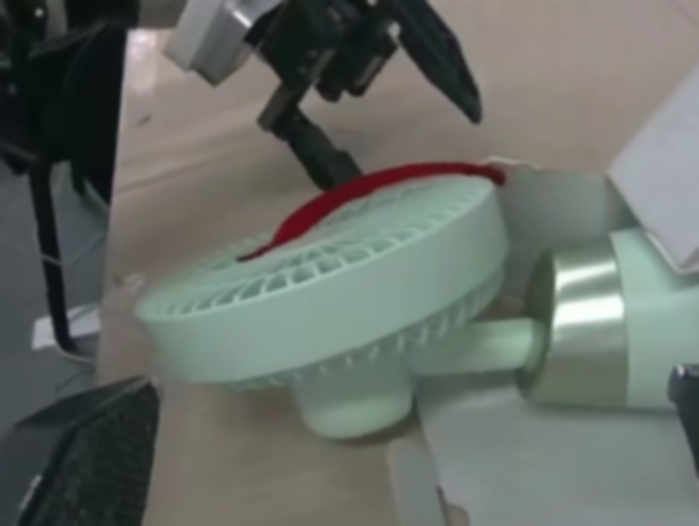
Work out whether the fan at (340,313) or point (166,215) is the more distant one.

Point (166,215).

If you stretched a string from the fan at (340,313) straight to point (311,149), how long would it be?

16.4 centimeters.

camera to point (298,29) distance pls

34.9 centimeters.

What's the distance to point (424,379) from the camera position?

31.1 centimeters.

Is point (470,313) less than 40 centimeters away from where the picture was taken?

Yes.

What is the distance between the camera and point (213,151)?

49.4 centimeters.

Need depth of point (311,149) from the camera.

37.5 centimeters.

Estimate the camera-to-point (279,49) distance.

35.7 centimeters.

